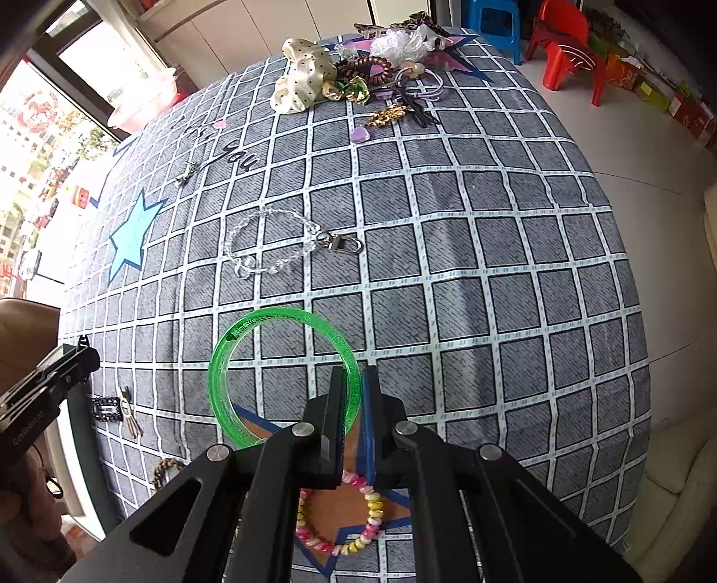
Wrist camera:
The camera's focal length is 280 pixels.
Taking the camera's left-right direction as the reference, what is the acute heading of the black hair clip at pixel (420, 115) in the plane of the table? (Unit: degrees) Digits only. 66
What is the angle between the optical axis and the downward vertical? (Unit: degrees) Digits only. 18
